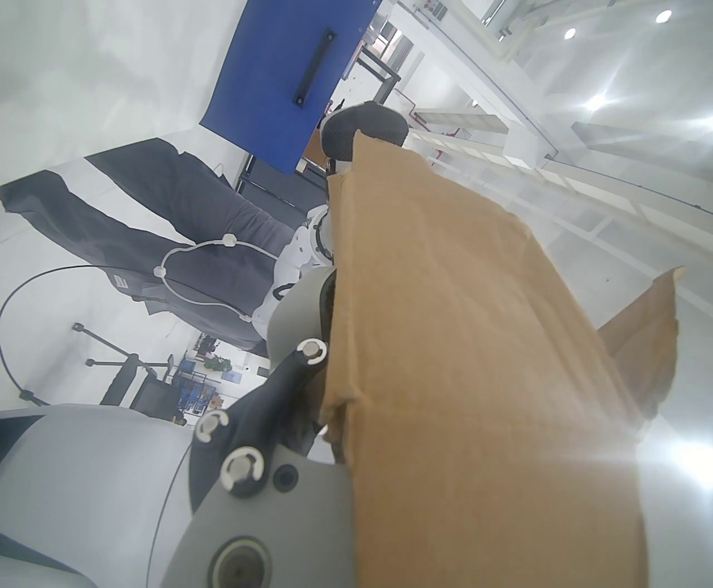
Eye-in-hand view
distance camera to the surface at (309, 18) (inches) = 17.1
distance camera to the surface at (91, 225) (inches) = 27.7
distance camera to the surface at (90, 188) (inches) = 48.4
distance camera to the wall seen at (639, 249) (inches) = 163.3
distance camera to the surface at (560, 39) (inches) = 182.4
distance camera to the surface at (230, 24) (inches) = 14.7
